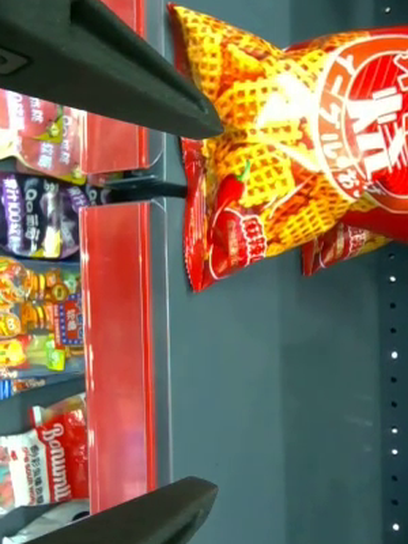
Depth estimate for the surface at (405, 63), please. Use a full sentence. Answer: The surface at (405, 63) lies at roughly 202 mm from the camera.
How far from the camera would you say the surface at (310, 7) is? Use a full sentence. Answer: The surface at (310, 7) is at a depth of 301 mm.
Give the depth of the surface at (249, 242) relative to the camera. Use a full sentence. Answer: The distance between the lens and the surface at (249, 242) is 200 mm.
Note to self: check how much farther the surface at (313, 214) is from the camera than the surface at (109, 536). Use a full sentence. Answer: Subtracting the depth of the surface at (109, 536) from that of the surface at (313, 214) gives 102 mm.
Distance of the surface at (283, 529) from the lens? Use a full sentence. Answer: Relative to the camera, the surface at (283, 529) sits at a depth of 293 mm.
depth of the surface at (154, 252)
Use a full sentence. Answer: The surface at (154, 252) sits 191 mm from the camera.
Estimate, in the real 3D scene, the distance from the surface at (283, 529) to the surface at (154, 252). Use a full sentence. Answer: Between the surface at (283, 529) and the surface at (154, 252), the distance is 219 mm.
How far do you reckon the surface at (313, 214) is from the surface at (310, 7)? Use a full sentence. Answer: Measured point to point, the surface at (313, 214) and the surface at (310, 7) are 183 mm apart.
